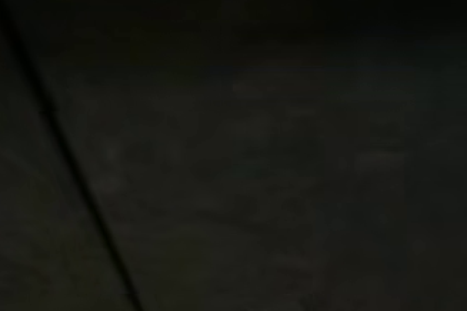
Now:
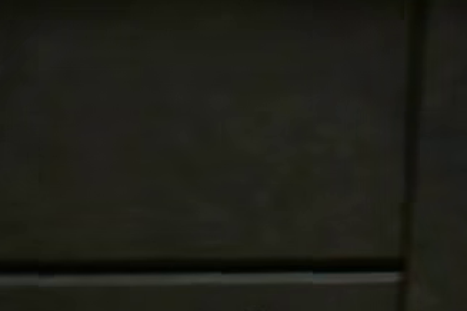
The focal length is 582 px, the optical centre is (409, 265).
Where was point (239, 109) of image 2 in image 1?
out of view
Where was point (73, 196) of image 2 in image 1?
out of view
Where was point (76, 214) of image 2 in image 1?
out of view
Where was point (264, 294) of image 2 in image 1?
out of view
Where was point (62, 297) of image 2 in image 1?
out of view
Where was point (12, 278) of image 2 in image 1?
out of view
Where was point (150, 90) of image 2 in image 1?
out of view
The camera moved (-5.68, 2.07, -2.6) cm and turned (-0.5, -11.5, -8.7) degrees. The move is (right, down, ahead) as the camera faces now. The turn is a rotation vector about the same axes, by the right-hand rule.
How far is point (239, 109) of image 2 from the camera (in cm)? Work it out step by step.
Match in image 1: out of view, so can't triangulate
Depth ≈ 22.9 cm
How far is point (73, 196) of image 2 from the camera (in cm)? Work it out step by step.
Match in image 1: out of view, so can't triangulate
Depth ≈ 25.9 cm
